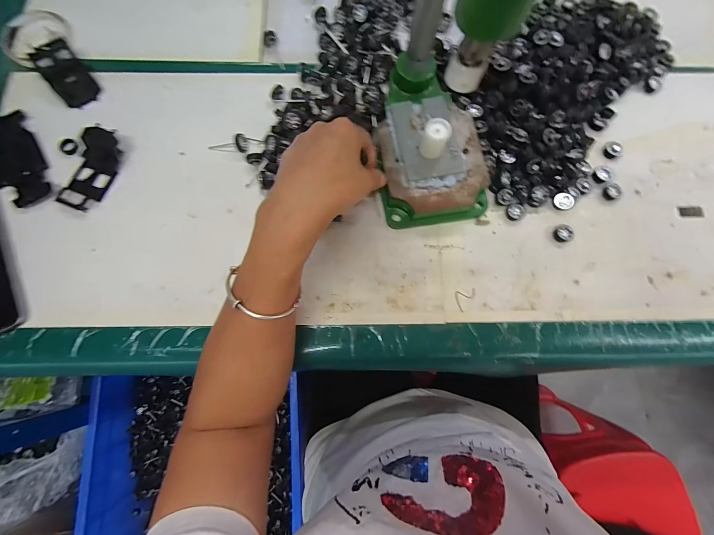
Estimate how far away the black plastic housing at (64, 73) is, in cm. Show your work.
Edges: (42, 44), (88, 104)
True size ~ 9.2 cm
Size in pixels = sqrt((88 - 42)**2 + (104 - 44)**2) = 76 px
Focal length ~ 300 px
Distance from the camera = focal length * true size / size in pixels = 300 * 9.2 / 76 = 36.3 cm
